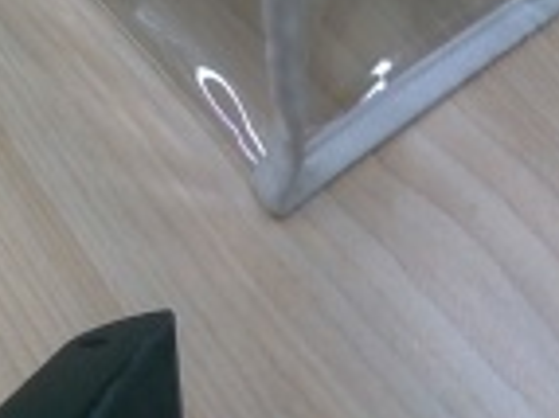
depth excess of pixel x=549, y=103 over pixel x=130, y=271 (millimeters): 30
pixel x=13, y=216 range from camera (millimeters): 193
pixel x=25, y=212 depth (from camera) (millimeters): 194
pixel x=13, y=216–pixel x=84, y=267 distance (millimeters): 19
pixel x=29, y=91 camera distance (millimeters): 207
